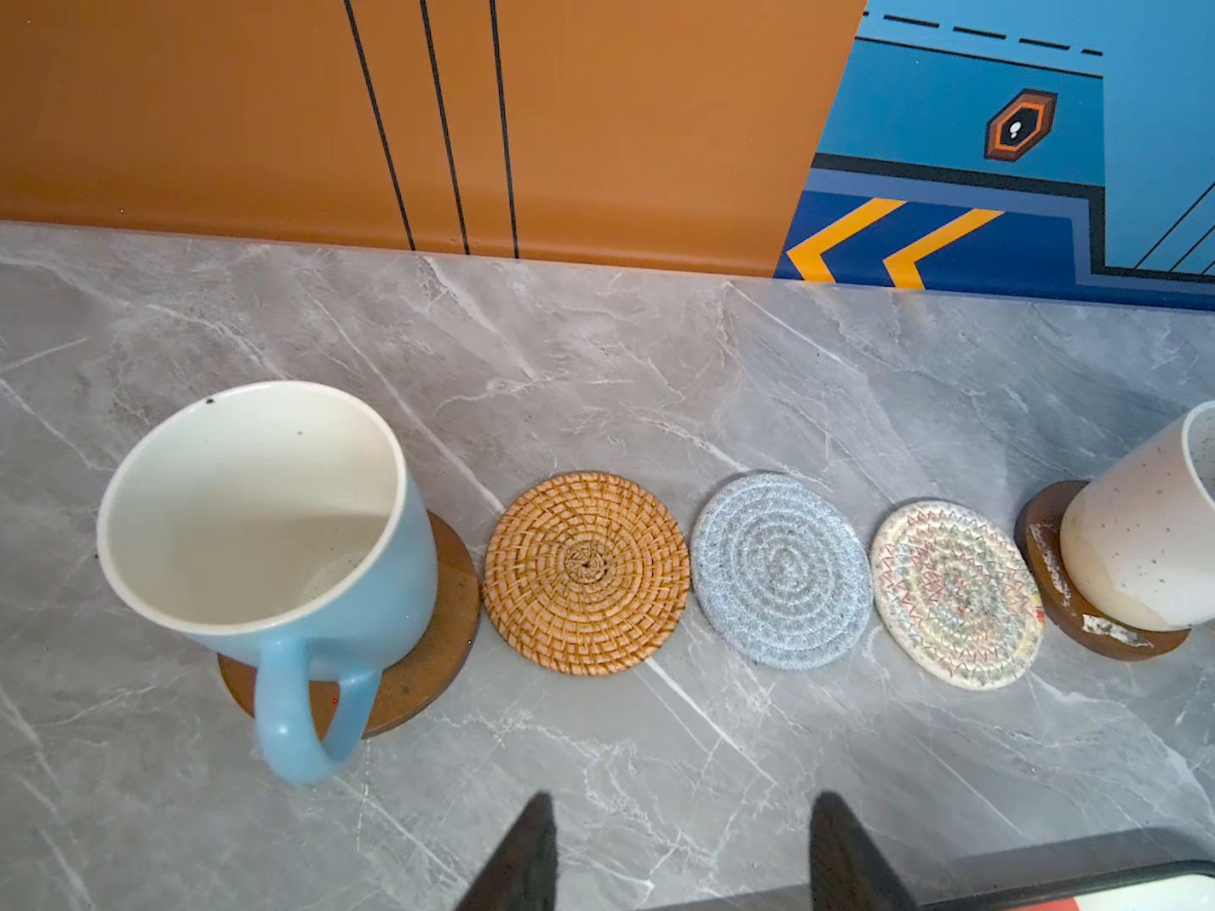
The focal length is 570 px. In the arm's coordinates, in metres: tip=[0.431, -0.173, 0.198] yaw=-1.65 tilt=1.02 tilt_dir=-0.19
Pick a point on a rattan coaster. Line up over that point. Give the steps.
Rattan coaster: at (586, 573)
Going straight down, the gripper lands at: (603, 860)
Error right in the image ≈ -0.018 m
Error up in the image ≈ 0.120 m
Image right, in the arm's axes = (cos(yaw), sin(yaw)) = (cos(-1.65), sin(-1.65)) = (-0.079, -0.997)
Image up, in the arm's axes = (-sin(yaw), cos(yaw)) = (0.997, -0.079)
Move = error right × image right + error up × image up = -0.018 × (-0.079, -0.997) + 0.120 × (0.997, -0.079) = (0.121, 0.008) m
New position = tip + move = (0.431, -0.173) + (0.121, 0.008) = (0.552, -0.165) m
Length of the move = √(0.121² + 0.008²) = 0.121 m
Lined up before moving (within 0.02 m)? 0.121 ≥ 0.02, so no
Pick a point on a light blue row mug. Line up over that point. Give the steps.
Light blue row mug: at (260, 522)
Going straight down, the gripper lands at: (603, 860)
Error right in the image ≈ -0.147 m
Error up in the image ≈ 0.108 m
Image right, in the arm's axes = (cos(yaw), sin(yaw)) = (cos(-1.65), sin(-1.65)) = (-0.079, -0.997)
Image up, in the arm's axes = (-sin(yaw), cos(yaw)) = (0.997, -0.079)
Move = error right × image right + error up × image up = -0.147 × (-0.079, -0.997) + 0.108 × (0.997, -0.079) = (0.119, 0.138) m
New position = tip + move = (0.431, -0.173) + (0.119, 0.138) = (0.550, -0.035) m
Length of the move = √(0.119² + 0.138²) = 0.182 m
Lined up before moving (within 0.02 m)? 0.182 ≥ 0.02, so no
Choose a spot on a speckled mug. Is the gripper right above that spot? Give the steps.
Speckled mug: at (1207, 522)
Going straight down, the gripper lands at: (603, 860)
Error right in the image ≈ 0.257 m
Error up in the image ≈ 0.121 m
Image right, in the arm's axes = (cos(yaw), sin(yaw)) = (cos(-1.65), sin(-1.65)) = (-0.079, -0.997)
Image up, in the arm's axes = (-sin(yaw), cos(yaw)) = (0.997, -0.079)
Move = error right × image right + error up × image up = 0.257 × (-0.079, -0.997) + 0.121 × (0.997, -0.079) = (0.100, -0.266) m
New position = tip + move = (0.431, -0.173) + (0.100, -0.266) = (0.531, -0.439) m
Length of the move = √(0.100² + (-0.266)²) = 0.284 m
Lined up (within 0.02 m)? 0.284 ≥ 0.02, so no
